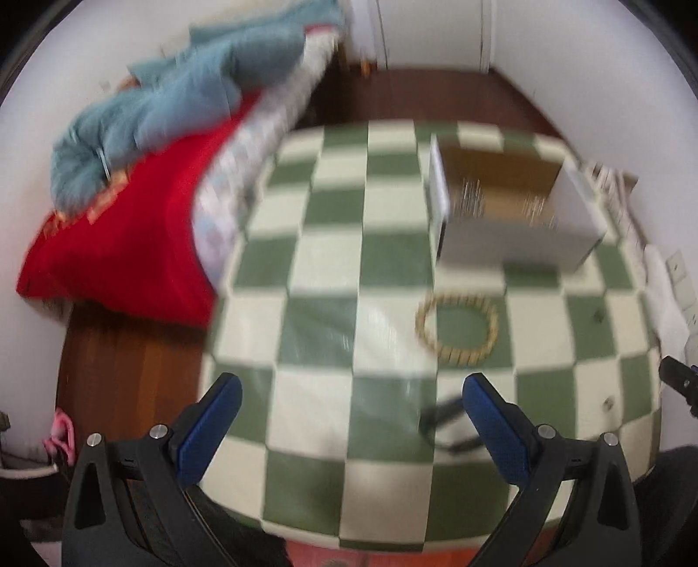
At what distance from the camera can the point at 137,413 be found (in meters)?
0.69

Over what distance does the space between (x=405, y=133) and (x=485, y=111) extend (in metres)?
1.27

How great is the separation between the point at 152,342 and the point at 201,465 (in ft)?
3.40

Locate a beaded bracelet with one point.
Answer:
[457, 327]

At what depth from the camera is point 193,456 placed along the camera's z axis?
0.06 metres

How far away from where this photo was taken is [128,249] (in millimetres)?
368

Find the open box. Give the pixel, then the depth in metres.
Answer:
[515,210], 0.280 metres

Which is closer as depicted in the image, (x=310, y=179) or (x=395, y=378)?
(x=395, y=378)

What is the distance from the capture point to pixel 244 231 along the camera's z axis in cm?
33.1

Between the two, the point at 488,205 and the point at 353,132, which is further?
the point at 353,132

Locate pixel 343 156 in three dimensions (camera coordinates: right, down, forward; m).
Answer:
(-0.012, -0.212, 0.367)

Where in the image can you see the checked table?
(323,262)

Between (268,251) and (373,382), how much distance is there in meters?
0.20

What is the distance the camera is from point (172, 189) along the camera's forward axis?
0.34 metres

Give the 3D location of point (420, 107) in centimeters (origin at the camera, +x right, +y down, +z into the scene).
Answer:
(38.3, -104.8, 118.0)

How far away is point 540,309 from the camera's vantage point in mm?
227

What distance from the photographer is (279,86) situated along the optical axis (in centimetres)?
55.6

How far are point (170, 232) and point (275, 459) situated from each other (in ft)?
1.16

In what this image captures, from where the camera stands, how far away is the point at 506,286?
24.4 cm

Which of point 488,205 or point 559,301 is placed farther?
point 488,205
